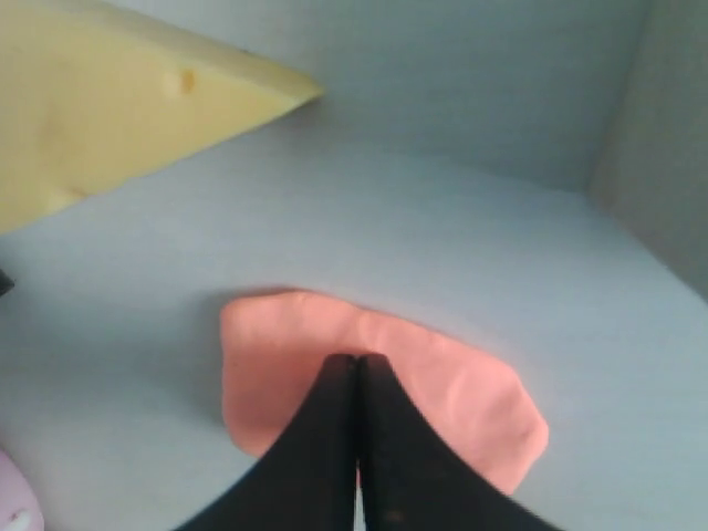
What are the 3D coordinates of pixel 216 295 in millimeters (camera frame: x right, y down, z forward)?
(-30, 12, 122)

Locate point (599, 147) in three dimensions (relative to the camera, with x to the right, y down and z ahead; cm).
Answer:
(4.6, -1.8, 10.2)

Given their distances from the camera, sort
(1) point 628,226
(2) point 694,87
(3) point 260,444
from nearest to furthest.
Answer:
(2) point 694,87 → (1) point 628,226 → (3) point 260,444

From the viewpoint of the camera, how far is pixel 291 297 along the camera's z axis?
0.115 m

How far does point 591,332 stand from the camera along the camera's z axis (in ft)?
0.374

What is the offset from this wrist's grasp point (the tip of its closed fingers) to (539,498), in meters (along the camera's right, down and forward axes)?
(0.043, 0.027, 0.010)

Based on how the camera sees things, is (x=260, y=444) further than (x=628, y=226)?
Yes

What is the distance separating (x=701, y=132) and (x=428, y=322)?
0.062 meters

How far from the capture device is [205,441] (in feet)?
0.450

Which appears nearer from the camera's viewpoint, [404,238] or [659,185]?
[659,185]

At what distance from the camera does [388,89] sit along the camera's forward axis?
0.102 meters

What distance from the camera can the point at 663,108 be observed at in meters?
0.086

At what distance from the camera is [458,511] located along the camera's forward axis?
6.4 cm

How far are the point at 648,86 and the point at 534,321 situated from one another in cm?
4.9

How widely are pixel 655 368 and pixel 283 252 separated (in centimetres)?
8.2

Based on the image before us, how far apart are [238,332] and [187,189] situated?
0.105ft

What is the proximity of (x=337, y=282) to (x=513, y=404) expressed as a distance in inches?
1.77

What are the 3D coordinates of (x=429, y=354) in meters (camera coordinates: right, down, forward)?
(0.016, 0.023, 0.113)

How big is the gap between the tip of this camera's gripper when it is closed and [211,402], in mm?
38

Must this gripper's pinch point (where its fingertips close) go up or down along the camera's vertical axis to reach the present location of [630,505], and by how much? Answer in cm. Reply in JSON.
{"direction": "down", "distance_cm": 2.7}

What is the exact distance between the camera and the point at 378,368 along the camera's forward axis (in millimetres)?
108

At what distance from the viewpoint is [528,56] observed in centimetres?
9.8

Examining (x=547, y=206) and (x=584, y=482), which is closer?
(x=547, y=206)

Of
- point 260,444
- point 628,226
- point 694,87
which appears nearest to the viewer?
point 694,87

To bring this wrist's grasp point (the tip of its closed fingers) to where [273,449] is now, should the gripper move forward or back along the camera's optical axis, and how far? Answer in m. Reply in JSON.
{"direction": "back", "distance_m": 0.041}

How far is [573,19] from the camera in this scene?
0.312 ft
